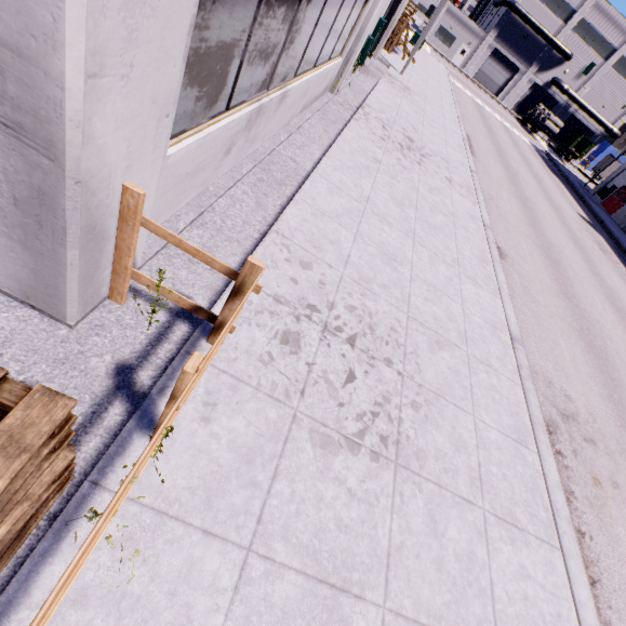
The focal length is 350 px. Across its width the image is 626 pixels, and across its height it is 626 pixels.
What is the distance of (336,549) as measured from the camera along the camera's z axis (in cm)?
287

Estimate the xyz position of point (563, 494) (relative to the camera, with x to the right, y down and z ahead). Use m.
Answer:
(3.76, 2.72, 5.00)

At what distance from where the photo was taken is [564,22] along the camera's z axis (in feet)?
156

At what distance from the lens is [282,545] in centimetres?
270

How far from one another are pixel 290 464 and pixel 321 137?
7920mm

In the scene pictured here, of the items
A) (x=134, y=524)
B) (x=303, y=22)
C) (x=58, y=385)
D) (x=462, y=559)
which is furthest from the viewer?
(x=303, y=22)

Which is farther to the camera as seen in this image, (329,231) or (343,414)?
(329,231)

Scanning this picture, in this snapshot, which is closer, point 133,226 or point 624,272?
point 133,226

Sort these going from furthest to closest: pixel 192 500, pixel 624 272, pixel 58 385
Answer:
pixel 624 272, pixel 58 385, pixel 192 500

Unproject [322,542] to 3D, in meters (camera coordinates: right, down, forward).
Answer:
(0.09, 1.92, 2.85)

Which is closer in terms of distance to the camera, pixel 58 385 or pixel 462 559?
pixel 58 385

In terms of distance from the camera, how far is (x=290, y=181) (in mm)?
6553

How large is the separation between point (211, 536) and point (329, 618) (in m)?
1.09

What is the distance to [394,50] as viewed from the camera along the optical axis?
25056mm

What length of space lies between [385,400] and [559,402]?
16.0ft

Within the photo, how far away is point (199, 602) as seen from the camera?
2275 millimetres

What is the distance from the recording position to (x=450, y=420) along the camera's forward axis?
4497 mm

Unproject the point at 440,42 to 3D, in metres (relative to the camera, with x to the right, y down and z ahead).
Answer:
(19.30, -40.66, 52.25)

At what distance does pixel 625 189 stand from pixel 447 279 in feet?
132

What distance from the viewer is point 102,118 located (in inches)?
78.1

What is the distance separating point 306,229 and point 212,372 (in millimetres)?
3060

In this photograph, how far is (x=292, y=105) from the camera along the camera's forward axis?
733 centimetres

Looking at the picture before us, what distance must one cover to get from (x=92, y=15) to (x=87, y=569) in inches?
116
